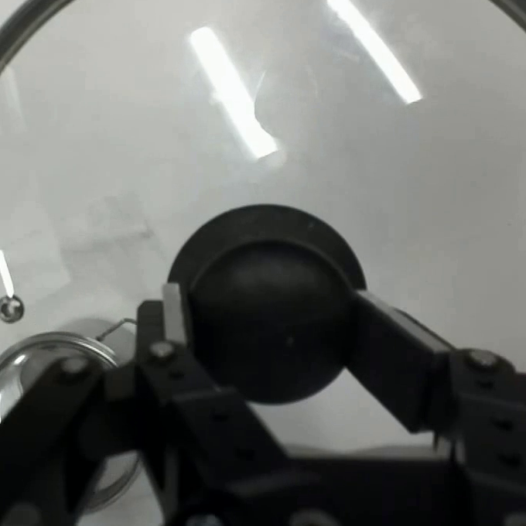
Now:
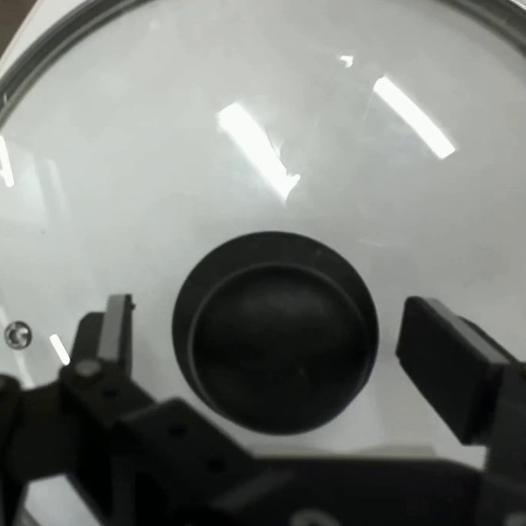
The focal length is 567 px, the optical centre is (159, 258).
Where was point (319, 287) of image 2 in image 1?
moved
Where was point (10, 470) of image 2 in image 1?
on the gripper
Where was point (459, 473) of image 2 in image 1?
on the gripper
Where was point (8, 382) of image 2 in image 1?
on the gripper
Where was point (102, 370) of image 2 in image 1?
on the gripper
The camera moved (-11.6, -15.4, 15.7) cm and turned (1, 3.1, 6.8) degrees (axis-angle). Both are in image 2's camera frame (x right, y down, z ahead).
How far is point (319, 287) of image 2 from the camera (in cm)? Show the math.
Match in image 1: it moved, so can't triangulate
Depth ~ 15.6 cm
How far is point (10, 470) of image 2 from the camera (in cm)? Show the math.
Match in image 1: it moves with the camera, so can't triangulate
Depth ~ 9.8 cm
